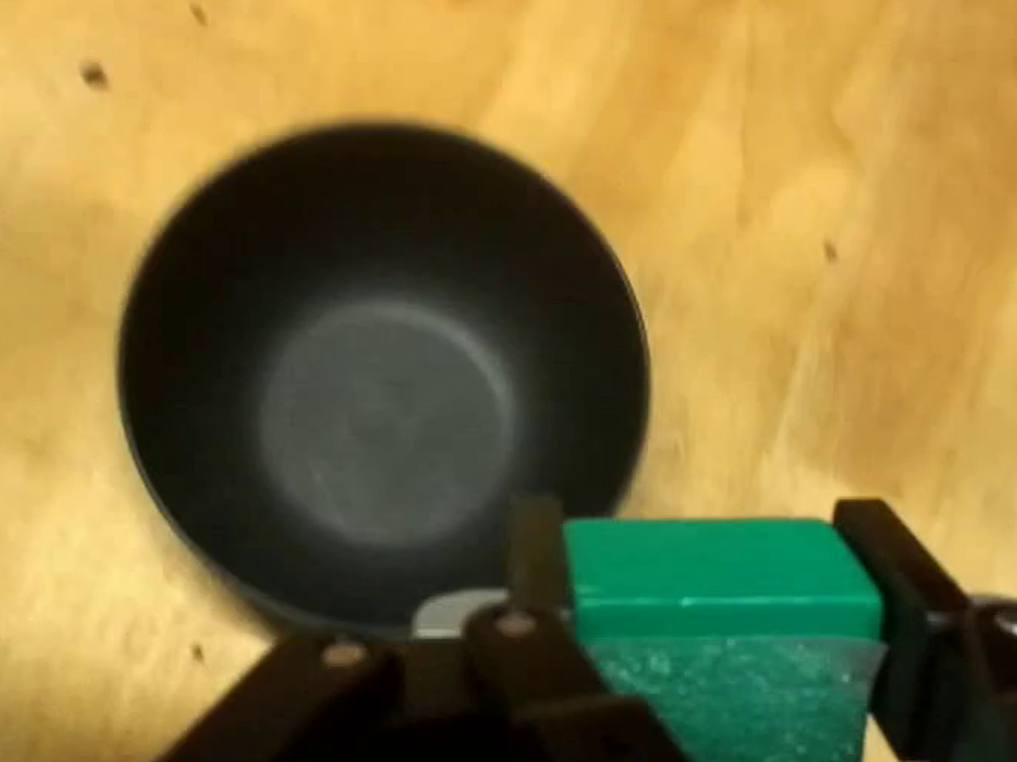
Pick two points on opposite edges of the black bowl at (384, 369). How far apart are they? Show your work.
Physical size: about 17.7 cm
Edges: (164, 509), (590, 224)
Size in pixels = sqrt((590 - 164)^2 + (509 - 224)^2) = 513 px
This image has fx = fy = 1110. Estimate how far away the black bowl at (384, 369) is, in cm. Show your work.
Depth = focal length * physical size / size in pixels = 1110 * 17.7 / 513 = 38.3 cm
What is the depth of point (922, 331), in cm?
46.1
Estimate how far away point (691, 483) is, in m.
0.43
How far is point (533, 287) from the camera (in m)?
0.42
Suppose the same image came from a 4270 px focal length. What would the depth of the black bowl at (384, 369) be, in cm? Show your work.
Depth = focal length * physical size / size in pixels = 4270 * 17.7 / 513 = 147.3 cm
